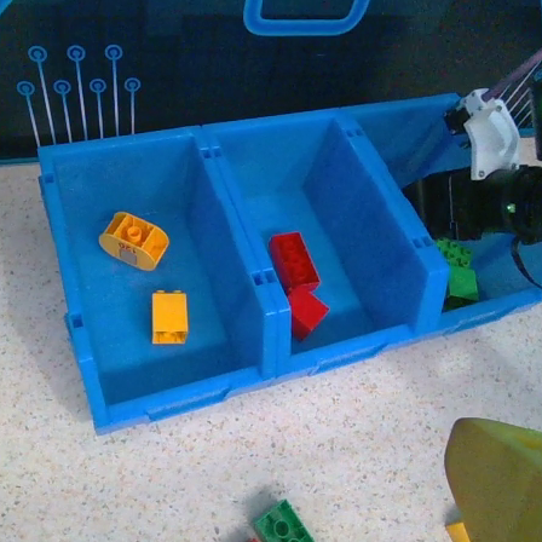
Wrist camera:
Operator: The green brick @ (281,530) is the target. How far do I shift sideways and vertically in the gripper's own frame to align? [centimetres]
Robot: 5.7 centimetres to the right, 28.3 centimetres down
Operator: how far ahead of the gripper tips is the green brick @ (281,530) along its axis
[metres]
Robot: 0.173 metres
